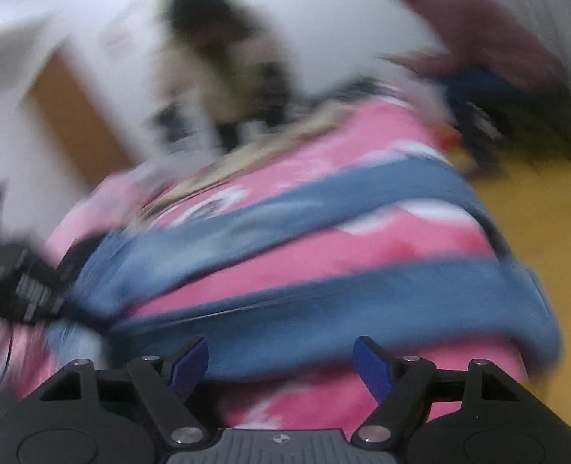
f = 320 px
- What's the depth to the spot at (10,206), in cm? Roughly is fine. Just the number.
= 165
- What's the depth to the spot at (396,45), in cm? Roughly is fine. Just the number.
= 145
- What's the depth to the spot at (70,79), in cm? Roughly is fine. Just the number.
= 182
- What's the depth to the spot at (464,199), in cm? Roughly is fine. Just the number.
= 32
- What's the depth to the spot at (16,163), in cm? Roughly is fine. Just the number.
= 174
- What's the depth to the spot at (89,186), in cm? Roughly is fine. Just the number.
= 226
